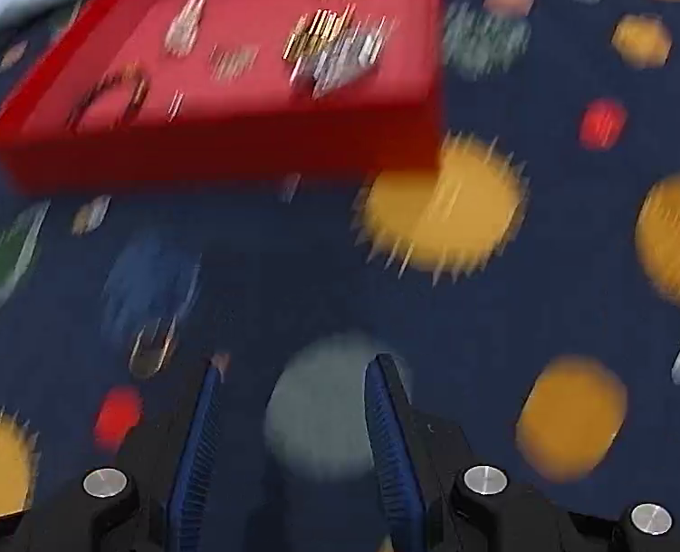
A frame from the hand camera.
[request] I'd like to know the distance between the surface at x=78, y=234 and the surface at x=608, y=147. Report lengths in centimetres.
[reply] 26.0 cm
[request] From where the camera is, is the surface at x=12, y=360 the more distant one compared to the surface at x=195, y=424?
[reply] yes
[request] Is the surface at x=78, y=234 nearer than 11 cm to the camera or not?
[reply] no
